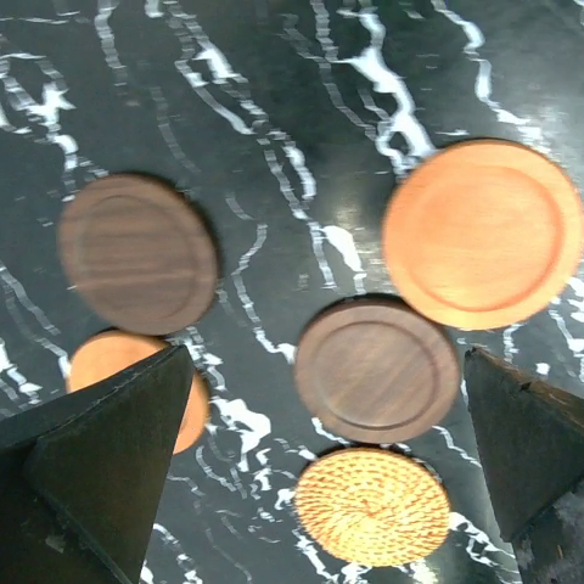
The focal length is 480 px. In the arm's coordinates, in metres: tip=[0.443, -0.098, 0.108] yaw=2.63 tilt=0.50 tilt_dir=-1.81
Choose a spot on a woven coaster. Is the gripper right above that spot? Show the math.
Woven coaster: at (372, 507)
Where the gripper would land: (354, 263)
Error right in the picture ~ 0.017 m
Error up in the picture ~ -0.158 m
Picture right, in the arm's axes = (cos(yaw), sin(yaw)) = (cos(2.63), sin(2.63)) = (-0.872, 0.490)
Picture up, in the arm's axes = (-sin(yaw), cos(yaw)) = (-0.490, -0.872)
Move = error right * picture right + error up * picture up = 0.017 * (-0.872, 0.490) + (-0.158) * (-0.490, -0.872) = (0.063, 0.146) m
New position = tip + move = (0.443, -0.098) + (0.063, 0.146) = (0.506, 0.048) m
Length of the move = sqrt(0.063**2 + 0.146**2) = 0.159 m
Lined up (within 0.02 m)? 0.159 >= 0.02, so no
